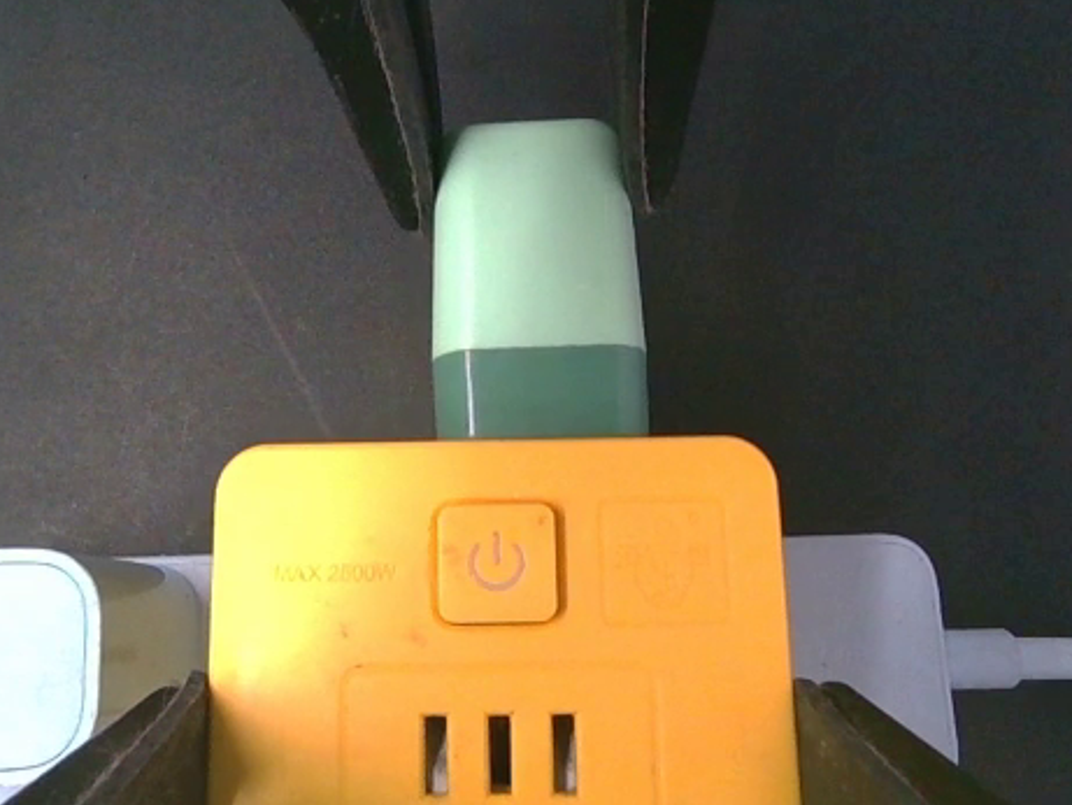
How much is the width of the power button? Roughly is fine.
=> roughly 0.01 meters
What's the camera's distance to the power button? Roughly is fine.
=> roughly 0.09 meters
